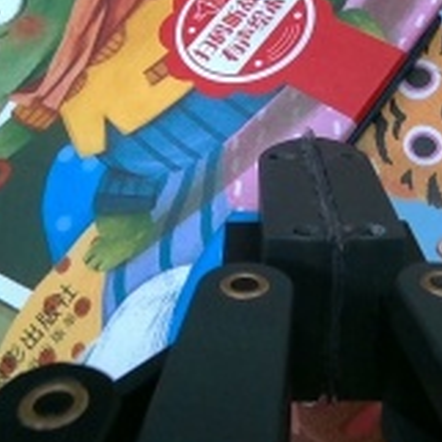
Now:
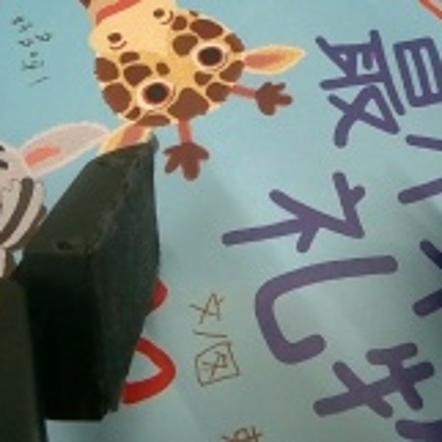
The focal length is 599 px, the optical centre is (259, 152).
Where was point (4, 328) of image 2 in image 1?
on the gripper
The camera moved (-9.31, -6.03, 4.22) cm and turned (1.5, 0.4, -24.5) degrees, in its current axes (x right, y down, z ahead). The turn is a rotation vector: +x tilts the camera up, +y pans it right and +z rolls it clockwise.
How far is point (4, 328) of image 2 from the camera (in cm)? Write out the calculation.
Same point in image 1: it moves with the camera, so can't triangulate
Depth by eye ≈ 5.3 cm
